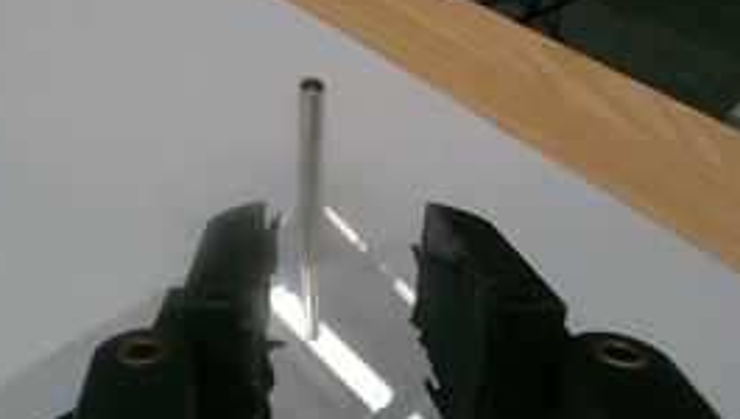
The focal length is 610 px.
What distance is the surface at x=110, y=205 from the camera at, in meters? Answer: 0.202m
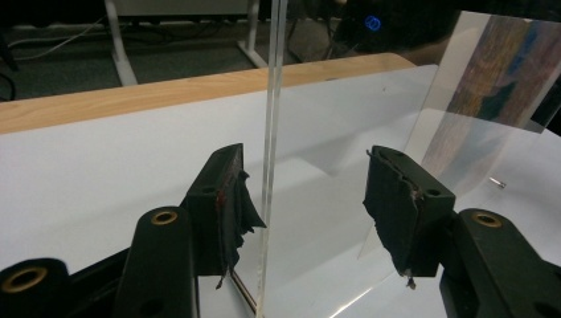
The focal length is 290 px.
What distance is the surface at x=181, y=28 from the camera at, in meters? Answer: 2.031m
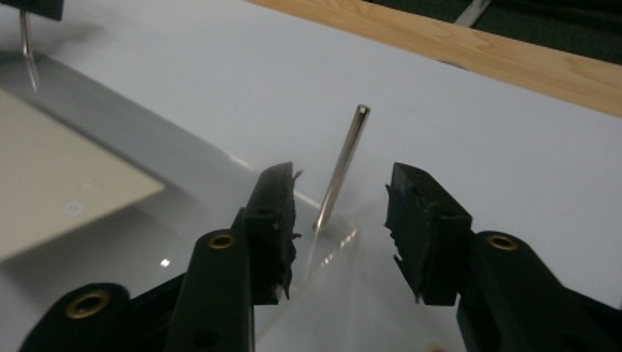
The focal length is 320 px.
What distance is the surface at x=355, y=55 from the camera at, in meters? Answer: 0.263m
